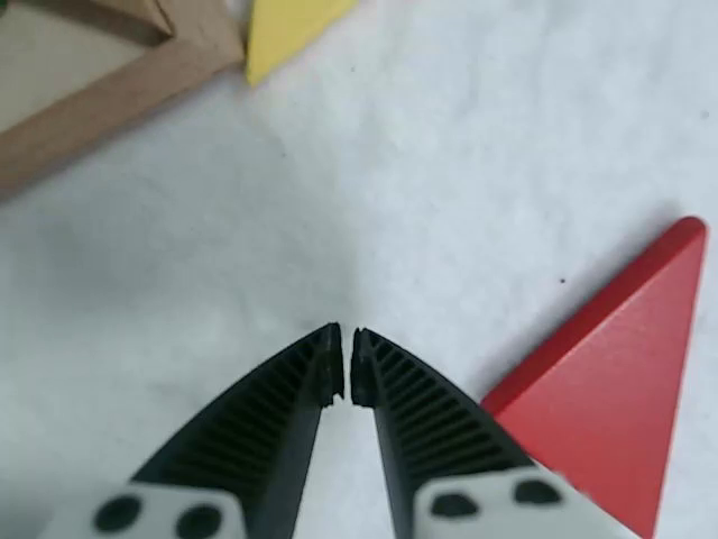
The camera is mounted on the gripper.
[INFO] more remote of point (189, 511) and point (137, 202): Point (137, 202)
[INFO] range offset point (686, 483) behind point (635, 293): 27 millimeters
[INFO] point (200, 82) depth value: 109 millimeters
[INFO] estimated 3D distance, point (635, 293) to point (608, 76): 49 millimeters
